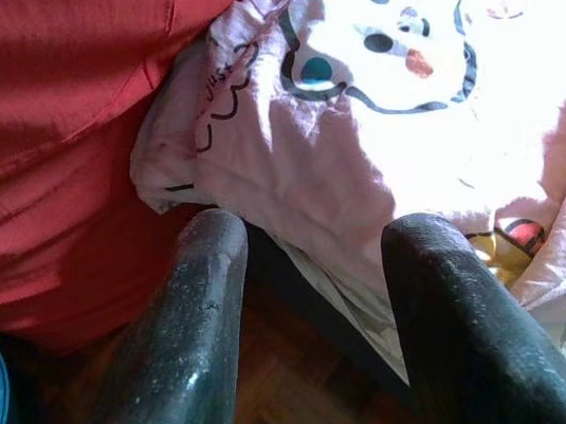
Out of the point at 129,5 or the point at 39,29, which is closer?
the point at 39,29

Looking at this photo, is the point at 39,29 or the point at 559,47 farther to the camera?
the point at 559,47

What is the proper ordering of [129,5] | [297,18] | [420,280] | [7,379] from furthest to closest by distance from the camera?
[7,379] > [297,18] > [129,5] > [420,280]

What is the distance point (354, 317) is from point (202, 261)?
42.4cm

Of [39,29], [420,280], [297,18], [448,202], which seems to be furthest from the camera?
[297,18]

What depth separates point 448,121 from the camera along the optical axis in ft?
1.116

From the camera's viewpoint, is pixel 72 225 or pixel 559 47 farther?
pixel 72 225

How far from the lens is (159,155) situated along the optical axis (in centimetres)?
46.4

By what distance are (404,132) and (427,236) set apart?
26.1 cm

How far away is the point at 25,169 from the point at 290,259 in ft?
0.925

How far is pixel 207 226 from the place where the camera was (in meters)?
0.091

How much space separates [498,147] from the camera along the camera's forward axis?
332mm

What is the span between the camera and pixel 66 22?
0.769ft

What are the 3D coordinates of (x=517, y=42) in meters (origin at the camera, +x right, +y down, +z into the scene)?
(0.219, -0.159, 0.394)

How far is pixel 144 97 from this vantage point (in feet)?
1.500

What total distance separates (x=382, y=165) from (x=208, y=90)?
7.86 inches

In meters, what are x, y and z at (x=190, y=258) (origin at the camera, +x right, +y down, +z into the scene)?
(-0.017, 0.008, 0.076)

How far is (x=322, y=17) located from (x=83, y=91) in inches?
8.16

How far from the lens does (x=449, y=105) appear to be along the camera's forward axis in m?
0.348

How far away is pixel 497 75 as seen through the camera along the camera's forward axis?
1.216ft

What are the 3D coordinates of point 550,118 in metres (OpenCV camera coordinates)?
(0.219, -0.076, 0.345)

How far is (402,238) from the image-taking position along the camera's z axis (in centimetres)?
9.3

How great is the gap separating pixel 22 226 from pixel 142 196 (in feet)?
0.450
